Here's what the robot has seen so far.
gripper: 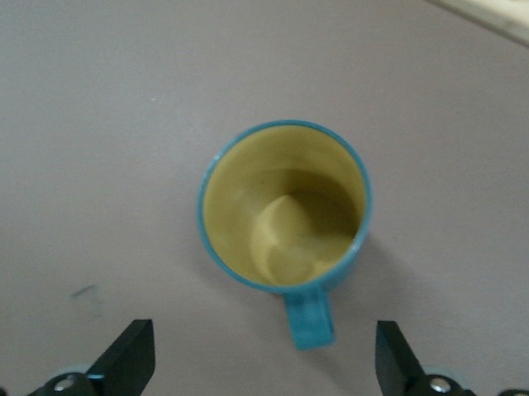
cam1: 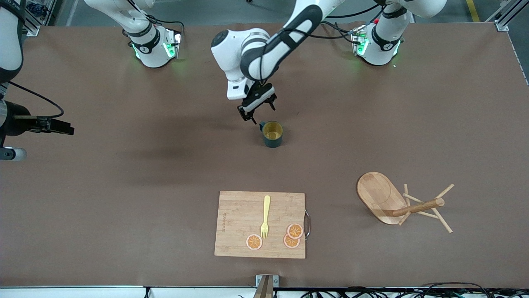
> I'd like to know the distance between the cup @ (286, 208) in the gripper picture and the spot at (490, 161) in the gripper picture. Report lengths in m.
Best guess: 0.145 m.
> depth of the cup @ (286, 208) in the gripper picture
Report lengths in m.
I'd estimate 0.275 m.
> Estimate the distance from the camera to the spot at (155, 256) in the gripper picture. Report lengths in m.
Its depth is about 0.286 m.
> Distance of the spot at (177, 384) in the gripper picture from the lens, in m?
Around 0.254 m.
